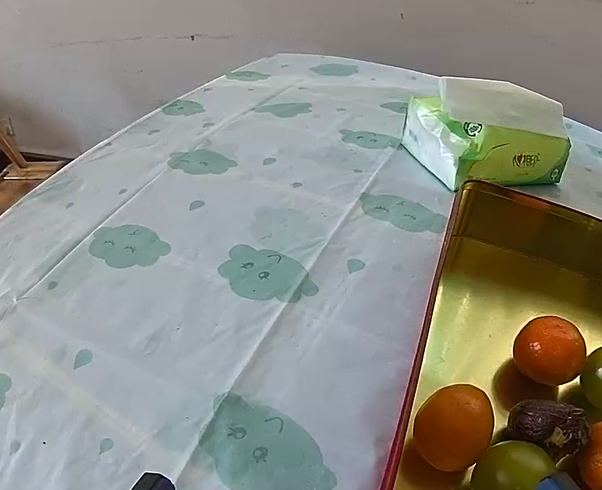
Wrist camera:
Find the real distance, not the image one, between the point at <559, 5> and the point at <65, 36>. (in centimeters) Estimated: 139.6 cm.
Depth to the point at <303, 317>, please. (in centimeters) Somewhere near 24.8 cm.
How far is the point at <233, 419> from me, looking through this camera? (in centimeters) The camera is 19.7 cm from the point at <233, 419>.
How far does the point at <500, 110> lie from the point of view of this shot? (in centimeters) It's roughly 34.4 cm from the lens.
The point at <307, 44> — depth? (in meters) 0.935 m from the camera.
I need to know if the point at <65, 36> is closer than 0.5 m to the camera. No
